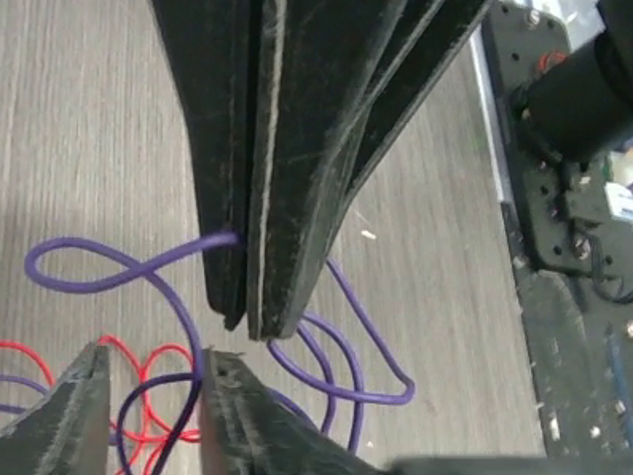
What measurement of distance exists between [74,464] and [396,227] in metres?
0.318

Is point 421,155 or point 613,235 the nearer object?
point 421,155

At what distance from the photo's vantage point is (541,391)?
1.307 ft

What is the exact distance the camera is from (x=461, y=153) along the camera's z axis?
1.465ft

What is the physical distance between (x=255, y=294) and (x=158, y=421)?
181 millimetres

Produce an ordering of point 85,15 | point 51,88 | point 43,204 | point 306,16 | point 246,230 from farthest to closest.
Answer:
point 85,15 → point 51,88 → point 43,204 → point 246,230 → point 306,16

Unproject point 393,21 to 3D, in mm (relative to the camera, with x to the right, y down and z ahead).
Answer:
(9, -26, 89)

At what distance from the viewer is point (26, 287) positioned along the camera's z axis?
0.274 meters

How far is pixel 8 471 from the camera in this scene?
74mm

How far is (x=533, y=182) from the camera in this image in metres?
0.453

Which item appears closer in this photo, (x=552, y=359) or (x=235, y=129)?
(x=235, y=129)

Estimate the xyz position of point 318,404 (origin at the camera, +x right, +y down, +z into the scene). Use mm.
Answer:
(0, 78, 324)

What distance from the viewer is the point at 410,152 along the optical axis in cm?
42.5

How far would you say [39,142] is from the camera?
304 millimetres

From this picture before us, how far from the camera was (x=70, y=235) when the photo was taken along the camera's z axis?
11.58 inches

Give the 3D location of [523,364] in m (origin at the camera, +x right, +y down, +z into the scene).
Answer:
(0.110, 0.070, 0.401)

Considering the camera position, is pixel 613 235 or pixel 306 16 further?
pixel 613 235

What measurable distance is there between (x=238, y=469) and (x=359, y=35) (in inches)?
2.26

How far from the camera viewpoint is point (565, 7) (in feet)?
1.849

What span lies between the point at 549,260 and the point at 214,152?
1.176 feet

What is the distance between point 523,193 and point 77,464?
0.389m

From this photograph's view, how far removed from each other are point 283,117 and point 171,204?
0.781 ft

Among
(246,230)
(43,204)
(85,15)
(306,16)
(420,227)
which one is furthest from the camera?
(420,227)
